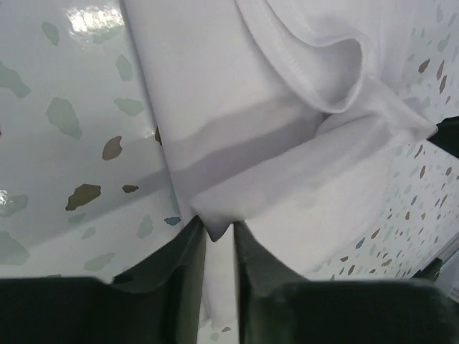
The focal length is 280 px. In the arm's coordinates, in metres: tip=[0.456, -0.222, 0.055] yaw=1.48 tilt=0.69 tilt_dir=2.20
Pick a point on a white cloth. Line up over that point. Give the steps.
White cloth: pixel (242, 86)
Going straight down, the gripper lands at: (217, 219)
Error right in the picture ≈ 0.039 m
Error up in the picture ≈ 0.063 m
Picture right, in the arm's axes = (cos(yaw), sin(yaw)) = (cos(1.48), sin(1.48)) = (0.091, 0.996)
Picture up, in the arm's axes = (-sin(yaw), cos(yaw)) = (-0.996, 0.091)
Move = error right × picture right + error up × picture up = 0.039 × (0.091, 0.996) + 0.063 × (-0.996, 0.091) = (-0.059, 0.045) m
Goal = tip + move = (0.456, -0.222) + (-0.059, 0.045) = (0.397, -0.177) m
Length of the move = √((-0.059)² + 0.045²) = 0.074 m
Lined up before moving (within 0.02 m)? 0.074 ≥ 0.02, so no
